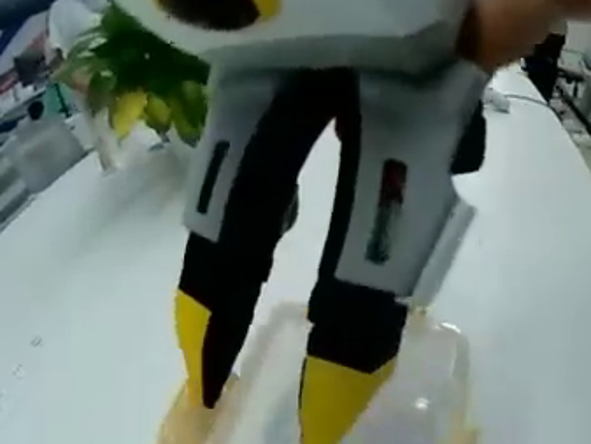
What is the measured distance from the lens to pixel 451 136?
8.3 centimetres

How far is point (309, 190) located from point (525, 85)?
74.3 cm

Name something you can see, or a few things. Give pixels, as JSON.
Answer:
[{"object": "white table", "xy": [34, 402]}]

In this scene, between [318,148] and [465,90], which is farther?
[318,148]

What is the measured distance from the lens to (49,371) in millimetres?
299

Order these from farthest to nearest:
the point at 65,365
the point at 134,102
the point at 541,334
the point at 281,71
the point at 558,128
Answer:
the point at 558,128, the point at 134,102, the point at 65,365, the point at 541,334, the point at 281,71

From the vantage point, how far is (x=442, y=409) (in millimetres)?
191

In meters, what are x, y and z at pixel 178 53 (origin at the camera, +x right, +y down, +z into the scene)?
(-0.159, -0.226, 0.437)

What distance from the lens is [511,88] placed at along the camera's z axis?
29.84 inches

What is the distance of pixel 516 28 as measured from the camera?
77mm

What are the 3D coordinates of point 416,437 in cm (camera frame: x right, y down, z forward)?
(6.9, 12.5, 18.2)

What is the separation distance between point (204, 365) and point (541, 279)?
276mm

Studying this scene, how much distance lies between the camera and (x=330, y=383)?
9.6 cm

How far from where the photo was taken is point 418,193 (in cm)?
8.7

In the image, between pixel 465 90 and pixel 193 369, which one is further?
pixel 193 369

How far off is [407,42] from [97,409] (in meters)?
0.320

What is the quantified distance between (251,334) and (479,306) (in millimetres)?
181

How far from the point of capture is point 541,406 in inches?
6.85
